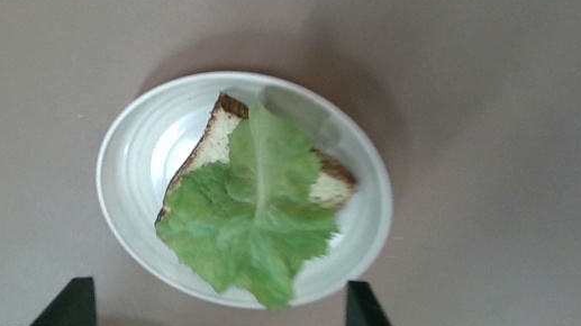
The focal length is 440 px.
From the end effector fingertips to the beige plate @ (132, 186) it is 171 mm.
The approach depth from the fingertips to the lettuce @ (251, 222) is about 77 mm.
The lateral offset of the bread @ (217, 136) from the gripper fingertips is 11 mm left.
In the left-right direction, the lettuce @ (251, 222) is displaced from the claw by 10 mm right.
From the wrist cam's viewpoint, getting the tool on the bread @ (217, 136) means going up.
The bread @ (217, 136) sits 279 mm from the camera.
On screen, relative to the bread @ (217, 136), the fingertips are lower.
